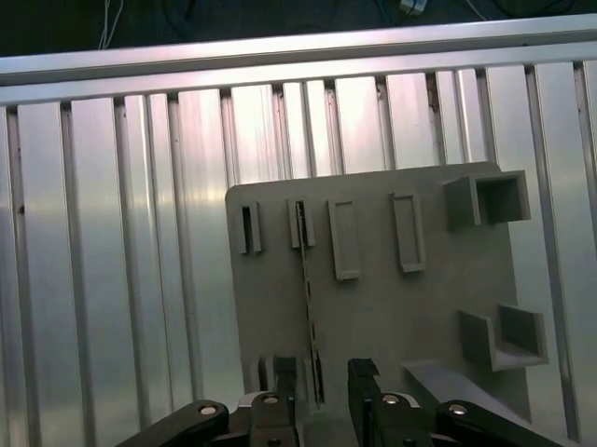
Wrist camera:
distance from the surface at (467, 35) to the surface at (564, 116) is roughly 0.100 meters
Seen from the camera, the surface at (231, 322) lies at a depth of 0.271 meters.
Seen from the camera, the surface at (470, 40) lies at a depth of 0.286 meters.
The straight-line distance between the surface at (231, 322) and the surface at (459, 235) is 0.180 meters.
The camera sees the surface at (459, 235) at a depth of 0.272 meters.
